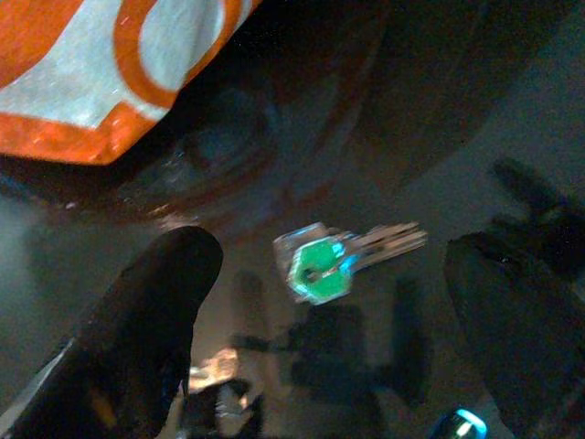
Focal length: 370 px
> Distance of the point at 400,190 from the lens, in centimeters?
Its depth is about 15.7 centimeters.
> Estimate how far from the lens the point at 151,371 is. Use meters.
Close to 0.065 meters.
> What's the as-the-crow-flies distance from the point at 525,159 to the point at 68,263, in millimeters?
Estimated: 203 millimeters.
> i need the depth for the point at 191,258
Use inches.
Depth: 3.4 inches.
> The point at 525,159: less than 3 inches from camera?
no
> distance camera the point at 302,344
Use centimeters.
Roughly 14.8 centimeters from the viewpoint.
